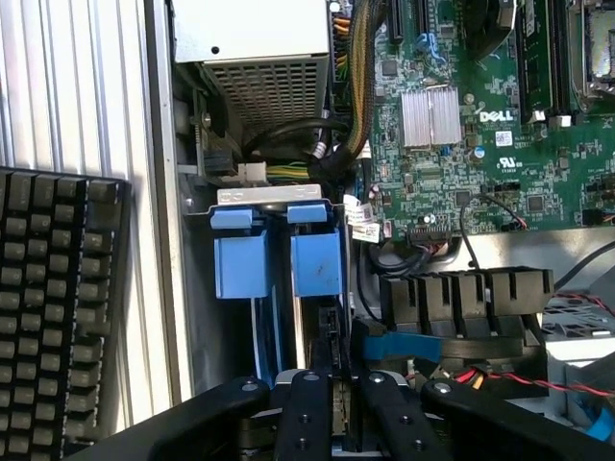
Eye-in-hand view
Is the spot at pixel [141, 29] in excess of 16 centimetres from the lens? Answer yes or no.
yes
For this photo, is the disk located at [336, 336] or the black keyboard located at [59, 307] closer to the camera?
Looks like the disk.
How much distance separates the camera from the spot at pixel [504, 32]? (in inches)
I'd estimate 9.3 inches.
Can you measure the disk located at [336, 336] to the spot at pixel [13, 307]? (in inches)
My estimate is 10.7 inches.
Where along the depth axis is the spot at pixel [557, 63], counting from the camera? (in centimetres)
The camera is 29.3 centimetres from the spot at pixel [557, 63].
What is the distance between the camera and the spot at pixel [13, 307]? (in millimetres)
Roughly 291 millimetres from the viewpoint.
